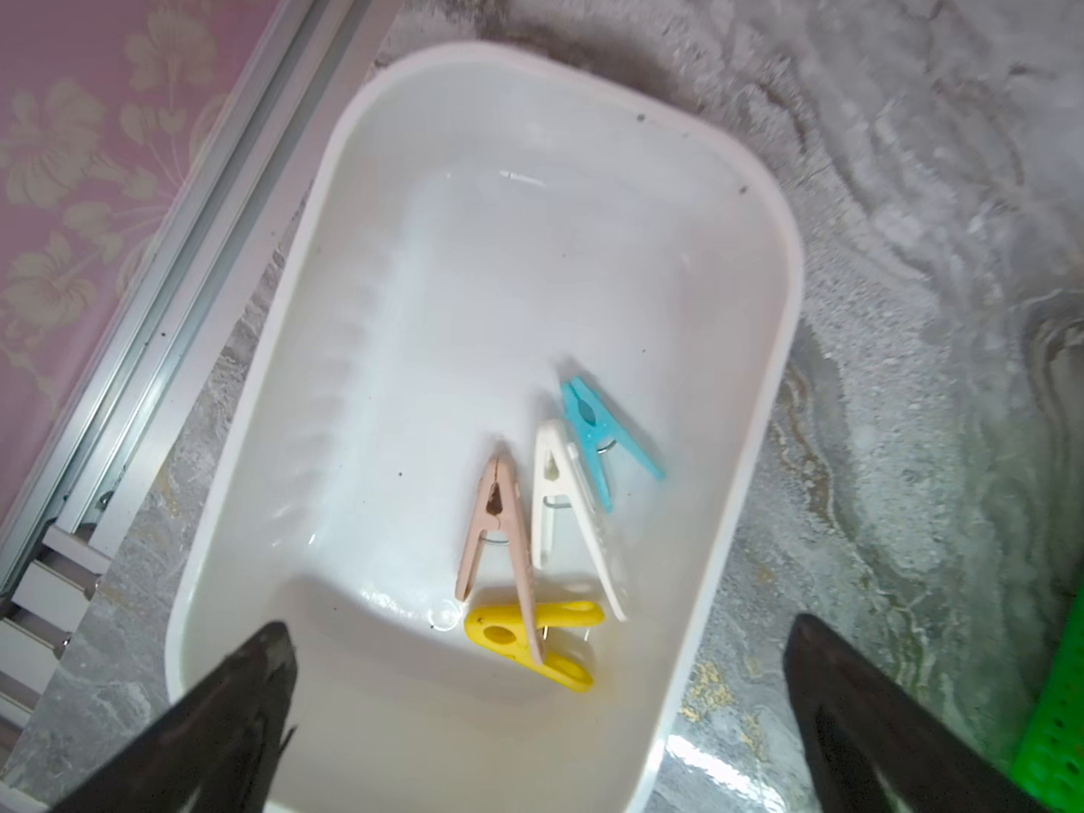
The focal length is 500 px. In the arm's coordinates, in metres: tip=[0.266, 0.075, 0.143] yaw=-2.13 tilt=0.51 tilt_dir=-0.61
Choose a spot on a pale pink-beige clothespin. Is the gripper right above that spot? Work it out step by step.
Pale pink-beige clothespin: pixel (499, 502)
Spot straight below the gripper: (534, 491)
Offset right in the image ~ -0.015 m
Offset up in the image ~ -0.005 m
Image right, in the arm's axes = (cos(yaw), sin(yaw)) = (cos(-2.13), sin(-2.13)) = (-0.531, -0.848)
Image up, in the arm's axes = (-sin(yaw), cos(yaw)) = (0.848, -0.531)
Move = offset right * image right + offset up * image up = -0.015 * (-0.531, -0.848) + (-0.005) * (0.848, -0.531) = (0.004, 0.015) m
New position = tip + move = (0.266, 0.075) + (0.004, 0.015) = (0.270, 0.090) m
Distance to move = sqrt(0.004**2 + 0.015**2) = 0.016 m
Lined up (within 0.02 m)? 0.016 < 0.02, so yes
